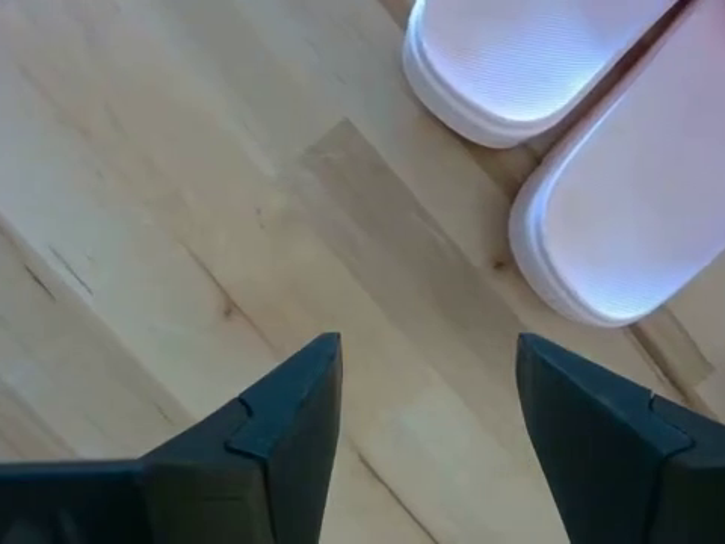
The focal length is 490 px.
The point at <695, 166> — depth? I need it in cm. 20cm
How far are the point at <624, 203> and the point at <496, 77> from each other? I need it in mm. 73mm
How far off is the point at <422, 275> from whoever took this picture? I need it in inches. 9in
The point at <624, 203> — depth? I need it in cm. 19cm
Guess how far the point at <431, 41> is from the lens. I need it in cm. 19cm
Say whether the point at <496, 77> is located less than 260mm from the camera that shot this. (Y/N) Y
